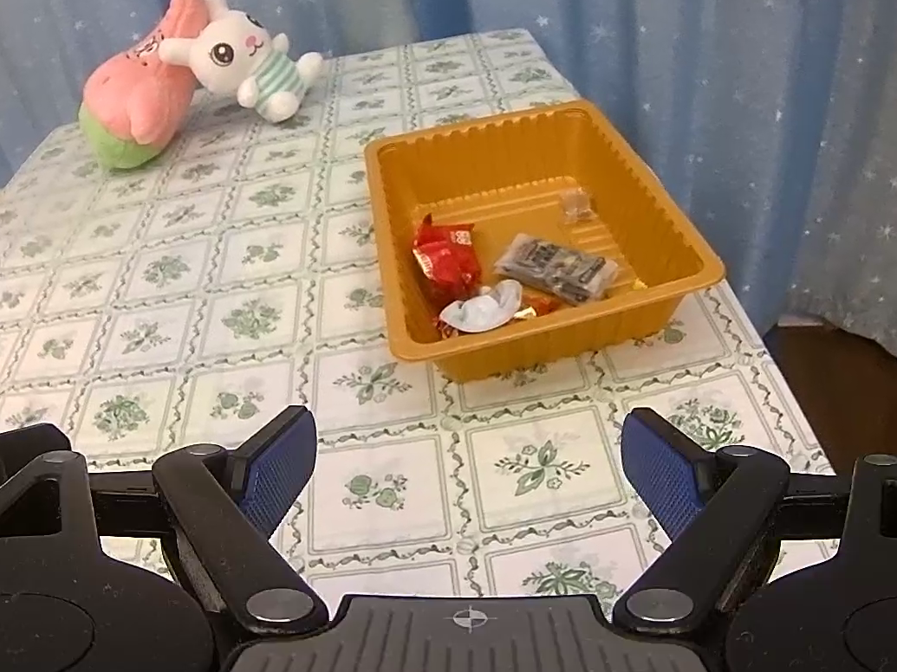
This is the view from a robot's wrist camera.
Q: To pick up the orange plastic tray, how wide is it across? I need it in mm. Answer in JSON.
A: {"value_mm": 210}
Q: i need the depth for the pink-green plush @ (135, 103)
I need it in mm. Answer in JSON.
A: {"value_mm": 657}
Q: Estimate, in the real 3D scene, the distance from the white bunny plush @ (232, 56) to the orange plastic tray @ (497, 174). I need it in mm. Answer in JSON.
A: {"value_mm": 359}
